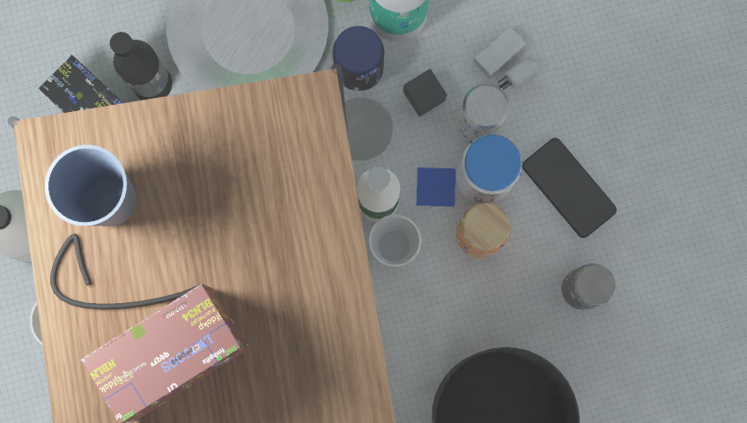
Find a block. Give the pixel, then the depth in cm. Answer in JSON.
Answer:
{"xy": [499, 52], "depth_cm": 179.3}

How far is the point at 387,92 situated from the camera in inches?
71.27

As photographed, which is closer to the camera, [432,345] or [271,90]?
[271,90]

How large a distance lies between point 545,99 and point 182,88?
549 millimetres

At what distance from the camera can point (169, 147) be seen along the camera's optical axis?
1150 mm

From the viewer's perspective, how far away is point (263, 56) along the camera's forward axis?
1.813 meters

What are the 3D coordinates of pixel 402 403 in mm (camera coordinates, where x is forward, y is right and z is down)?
(1752, 42, 281)

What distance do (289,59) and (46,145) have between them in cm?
70.5

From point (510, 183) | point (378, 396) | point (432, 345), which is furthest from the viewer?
point (432, 345)

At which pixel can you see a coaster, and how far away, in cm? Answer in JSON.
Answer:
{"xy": [367, 128], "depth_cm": 179.9}

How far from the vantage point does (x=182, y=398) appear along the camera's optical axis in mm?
1120

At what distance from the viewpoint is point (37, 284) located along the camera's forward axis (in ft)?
3.717

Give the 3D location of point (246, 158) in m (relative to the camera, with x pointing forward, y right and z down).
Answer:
(1.149, -0.122, -0.051)

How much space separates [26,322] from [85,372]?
27.04 inches

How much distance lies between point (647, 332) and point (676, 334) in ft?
0.141

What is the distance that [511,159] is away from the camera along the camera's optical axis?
5.440 ft

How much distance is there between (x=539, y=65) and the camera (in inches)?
71.49

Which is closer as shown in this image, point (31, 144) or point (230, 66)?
point (31, 144)

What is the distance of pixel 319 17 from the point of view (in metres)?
1.806
